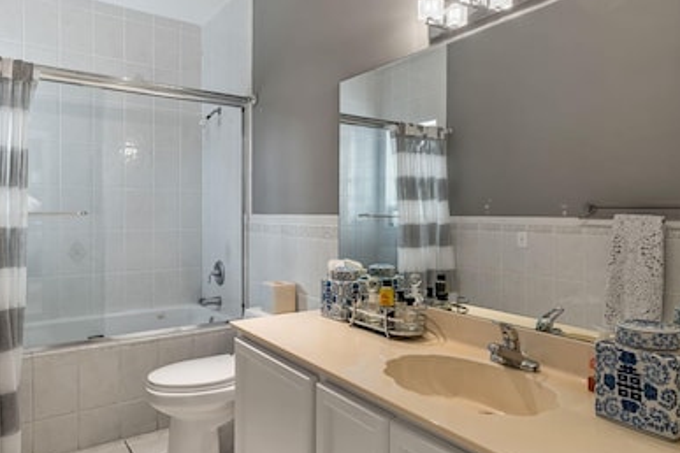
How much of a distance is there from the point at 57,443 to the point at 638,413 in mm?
2493

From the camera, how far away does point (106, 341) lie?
7.90ft

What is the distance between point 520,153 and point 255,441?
1.33 m

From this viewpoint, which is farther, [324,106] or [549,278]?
[324,106]

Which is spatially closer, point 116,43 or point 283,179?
point 283,179

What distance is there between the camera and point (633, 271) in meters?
1.16

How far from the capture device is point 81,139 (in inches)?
116

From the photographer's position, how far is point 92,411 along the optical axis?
7.69ft

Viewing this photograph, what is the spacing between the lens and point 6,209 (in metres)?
2.05

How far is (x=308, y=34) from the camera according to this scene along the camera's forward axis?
2311 mm

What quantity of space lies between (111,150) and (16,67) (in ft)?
3.37

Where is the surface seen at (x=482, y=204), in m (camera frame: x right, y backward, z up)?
(0.47, -1.51, 0.08)

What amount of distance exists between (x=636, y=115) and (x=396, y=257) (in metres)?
0.96

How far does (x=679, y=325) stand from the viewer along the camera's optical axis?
3.49 feet

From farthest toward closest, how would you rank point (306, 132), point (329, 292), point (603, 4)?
1. point (306, 132)
2. point (329, 292)
3. point (603, 4)

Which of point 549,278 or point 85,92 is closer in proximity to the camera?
point 549,278

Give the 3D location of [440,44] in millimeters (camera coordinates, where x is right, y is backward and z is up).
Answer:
(361, -1630, 666)

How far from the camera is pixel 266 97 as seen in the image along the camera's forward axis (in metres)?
2.70

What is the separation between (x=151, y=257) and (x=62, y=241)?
65 centimetres

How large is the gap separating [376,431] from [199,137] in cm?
287

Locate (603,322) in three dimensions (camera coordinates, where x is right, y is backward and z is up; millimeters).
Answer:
(687, -1224, -247)

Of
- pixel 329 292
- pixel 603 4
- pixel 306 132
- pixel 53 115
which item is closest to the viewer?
pixel 603 4

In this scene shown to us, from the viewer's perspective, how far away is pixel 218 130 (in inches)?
127
